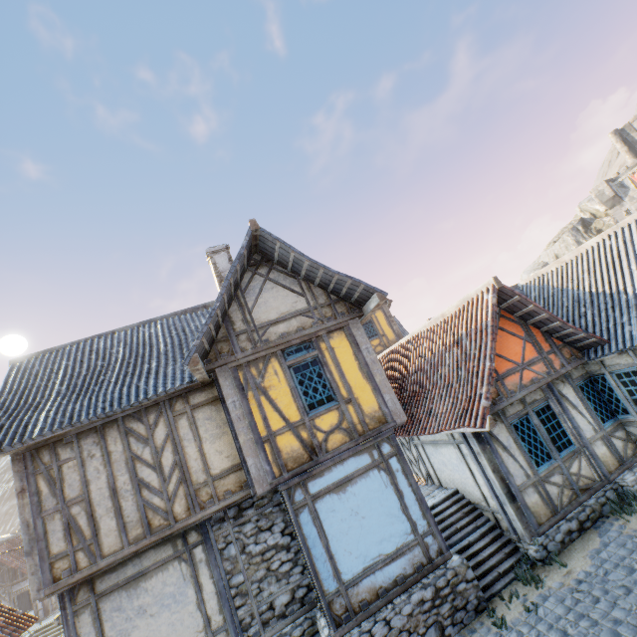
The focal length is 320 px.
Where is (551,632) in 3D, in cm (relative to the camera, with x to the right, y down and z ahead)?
(413, 556, 564)

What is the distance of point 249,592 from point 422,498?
4.62 metres

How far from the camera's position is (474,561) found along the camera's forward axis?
25.0 ft

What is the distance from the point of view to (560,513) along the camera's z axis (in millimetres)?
7832

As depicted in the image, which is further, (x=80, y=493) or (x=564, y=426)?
(x=564, y=426)

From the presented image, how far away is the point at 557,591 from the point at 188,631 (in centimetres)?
783

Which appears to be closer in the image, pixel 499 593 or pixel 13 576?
pixel 499 593

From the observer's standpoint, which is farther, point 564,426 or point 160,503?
point 564,426

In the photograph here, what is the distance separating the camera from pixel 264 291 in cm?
870

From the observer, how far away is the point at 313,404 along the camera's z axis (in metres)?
7.90

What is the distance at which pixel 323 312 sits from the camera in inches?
348

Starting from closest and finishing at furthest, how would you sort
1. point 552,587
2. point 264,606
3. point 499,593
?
point 552,587
point 499,593
point 264,606

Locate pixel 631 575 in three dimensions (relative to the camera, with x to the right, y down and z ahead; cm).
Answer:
(592, 487, 603)

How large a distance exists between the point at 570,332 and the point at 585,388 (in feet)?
6.47

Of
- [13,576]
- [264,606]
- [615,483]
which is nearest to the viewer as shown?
[264,606]

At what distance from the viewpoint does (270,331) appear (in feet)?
27.3

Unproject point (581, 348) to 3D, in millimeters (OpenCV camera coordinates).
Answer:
(7568, 873, 9156)

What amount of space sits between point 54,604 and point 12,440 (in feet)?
89.1

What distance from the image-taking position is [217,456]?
786 centimetres

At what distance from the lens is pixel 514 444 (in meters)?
8.29

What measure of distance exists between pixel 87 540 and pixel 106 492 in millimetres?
926

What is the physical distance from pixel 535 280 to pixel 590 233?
1467 inches

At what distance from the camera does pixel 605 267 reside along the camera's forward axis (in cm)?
941
